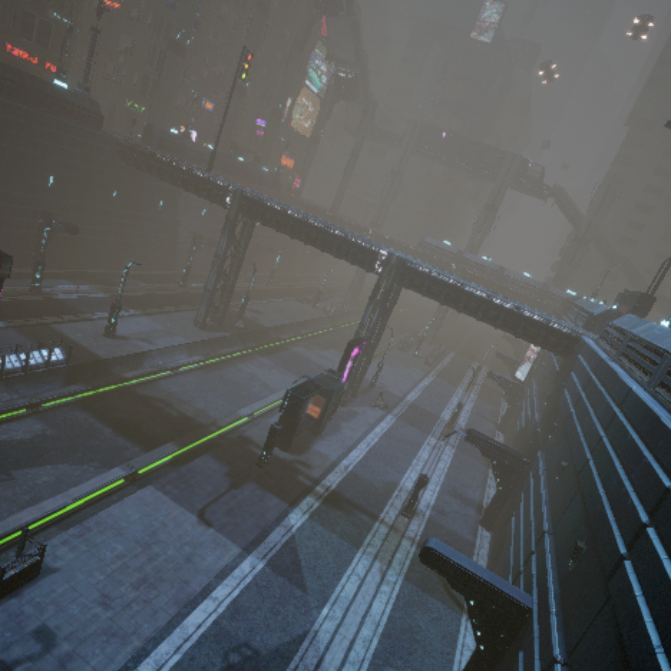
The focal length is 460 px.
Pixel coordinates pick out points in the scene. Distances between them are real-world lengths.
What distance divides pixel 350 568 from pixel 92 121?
125 ft

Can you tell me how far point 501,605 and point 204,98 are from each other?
64.4 m

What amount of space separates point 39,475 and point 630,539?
2140 centimetres

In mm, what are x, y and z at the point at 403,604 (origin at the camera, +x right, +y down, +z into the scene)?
(2815, 11063, 18766)

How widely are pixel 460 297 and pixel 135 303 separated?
26.7 m

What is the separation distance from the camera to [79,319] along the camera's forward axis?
3242 cm

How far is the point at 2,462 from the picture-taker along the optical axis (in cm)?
1959

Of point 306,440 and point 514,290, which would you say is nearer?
point 306,440

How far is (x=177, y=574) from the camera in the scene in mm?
16299

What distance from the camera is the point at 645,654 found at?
7724mm

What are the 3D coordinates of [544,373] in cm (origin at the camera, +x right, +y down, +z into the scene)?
(1722, 316, 3747)

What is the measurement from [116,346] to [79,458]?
10.8m

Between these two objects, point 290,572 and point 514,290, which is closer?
point 290,572

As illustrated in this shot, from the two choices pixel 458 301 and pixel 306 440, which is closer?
pixel 306 440

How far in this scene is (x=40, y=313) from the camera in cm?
3110

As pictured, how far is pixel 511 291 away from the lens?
201ft

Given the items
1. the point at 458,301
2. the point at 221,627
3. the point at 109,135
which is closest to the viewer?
the point at 221,627

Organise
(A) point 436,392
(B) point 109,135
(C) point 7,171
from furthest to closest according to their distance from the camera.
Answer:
(A) point 436,392
(B) point 109,135
(C) point 7,171

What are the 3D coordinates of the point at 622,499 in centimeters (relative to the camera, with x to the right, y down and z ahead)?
(728, 416, 1145)

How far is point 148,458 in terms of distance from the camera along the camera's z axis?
22.0m

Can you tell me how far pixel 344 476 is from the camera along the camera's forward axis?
2604 centimetres

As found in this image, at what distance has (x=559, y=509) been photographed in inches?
656

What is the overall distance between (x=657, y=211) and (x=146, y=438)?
3352 inches
